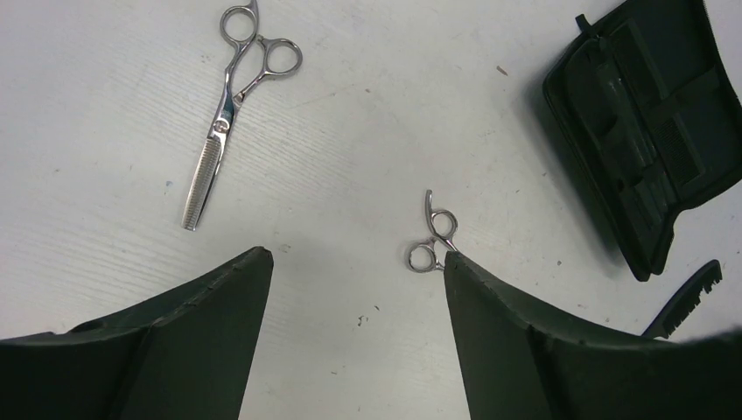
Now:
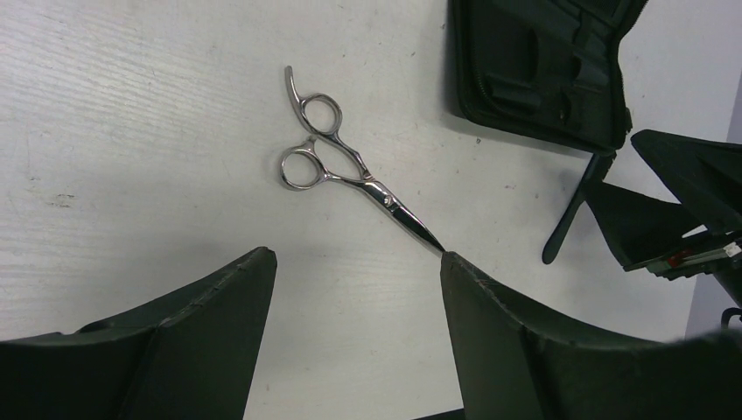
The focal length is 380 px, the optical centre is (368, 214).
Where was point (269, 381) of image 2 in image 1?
[361, 404]
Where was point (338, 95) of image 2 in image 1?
[457, 212]
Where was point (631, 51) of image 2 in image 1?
[726, 209]
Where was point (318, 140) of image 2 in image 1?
[437, 241]
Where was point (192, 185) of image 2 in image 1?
[353, 254]
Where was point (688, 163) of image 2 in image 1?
moved
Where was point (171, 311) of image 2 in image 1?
on the gripper
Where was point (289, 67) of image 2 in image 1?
[429, 191]
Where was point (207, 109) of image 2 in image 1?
[374, 209]
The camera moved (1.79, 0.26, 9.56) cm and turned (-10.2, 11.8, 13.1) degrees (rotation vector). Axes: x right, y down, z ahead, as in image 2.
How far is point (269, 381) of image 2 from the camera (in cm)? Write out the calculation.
In image 1: (361, 404)
Lens distortion: small
Without the rotation = (361, 404) rotated by (10.2, -11.8, -13.1) degrees = (319, 333)
Shift in x = 319 - 269 = 50 px
Pixels from centre = 319 - 368 = -49 px
Depth = (focal length * move right - pixels from centre * move ahead) / shift = (380 * 1.79 - (-49) * 9.56) / 50 = (680.2 - (-468.44)) / 50 = 1148.64 / 50 = 23.0 cm
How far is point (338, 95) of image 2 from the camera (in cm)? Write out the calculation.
In image 1: (457, 212)
Lens distortion: small
Without the rotation = (457, 212) rotated by (10.2, -11.8, -13.1) degrees = (368, 134)
Shift in y = 134 - 95 = 39 px
Pixels from centre = 134 - 214 = -80 px
Depth = (focal length * move down - pixels from centre * move ahead) / shift = (380 * 0.26 - (-80) * 9.56) / 39 = (98.8 - (-764.8)) / 39 = 863.6 / 39 = 22.1 cm
